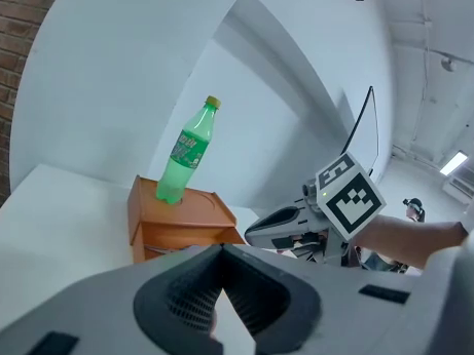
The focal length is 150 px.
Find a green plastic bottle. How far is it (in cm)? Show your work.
Location: (191, 144)
Endpoints: (164, 199), (215, 97)
Size in pixels = sqrt((215 - 164)^2 + (199 - 97)^2) = 114 px
Physical size: about 23.3 cm
Distance = focal length * physical size / size in pixels = 150 * 23.3 / 114 = 30.7 cm
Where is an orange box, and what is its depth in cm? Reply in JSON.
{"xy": [198, 221], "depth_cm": 32.8}
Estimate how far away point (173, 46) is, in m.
0.309
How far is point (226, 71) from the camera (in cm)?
56.4
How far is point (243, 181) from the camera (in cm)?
88.6
